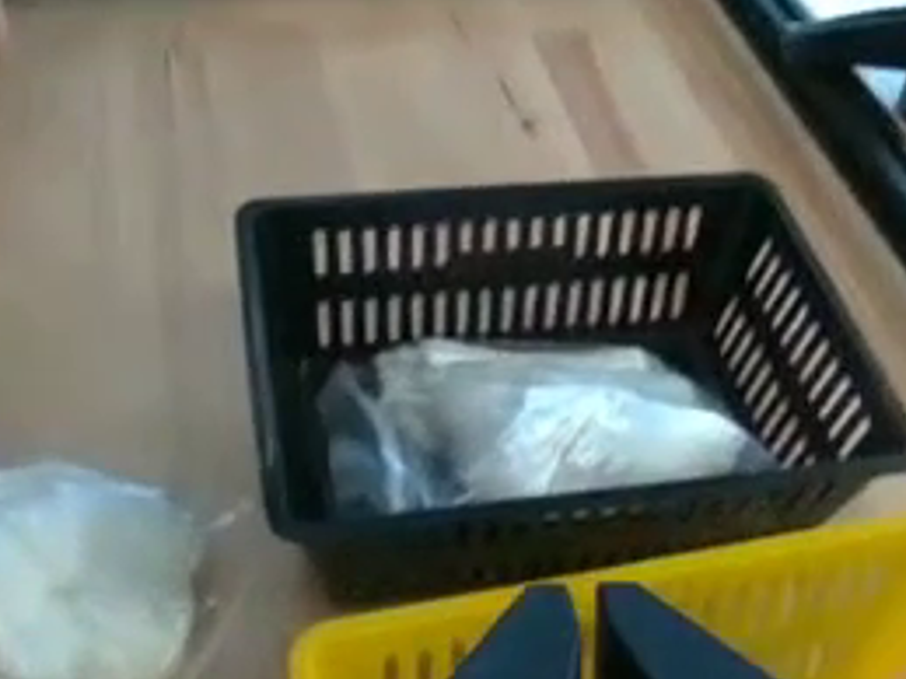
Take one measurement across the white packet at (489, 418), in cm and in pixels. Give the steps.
Physical span ≈ 9.8 cm
Endpoints: (330, 435), (713, 396)
Span in pixels = sqrt((713 - 330)^2 + (435 - 396)^2) = 385 px
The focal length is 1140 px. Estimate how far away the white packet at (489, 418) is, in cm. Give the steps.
Depth = focal length * physical span / span in pixels = 1140 * 9.8 / 385 = 29.0 cm
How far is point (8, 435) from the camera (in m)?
0.31
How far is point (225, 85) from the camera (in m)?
0.43
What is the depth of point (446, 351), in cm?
31.6
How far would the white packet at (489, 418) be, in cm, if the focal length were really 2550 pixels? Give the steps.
Depth = focal length * physical span / span in pixels = 2550 * 9.8 / 385 = 64.9 cm
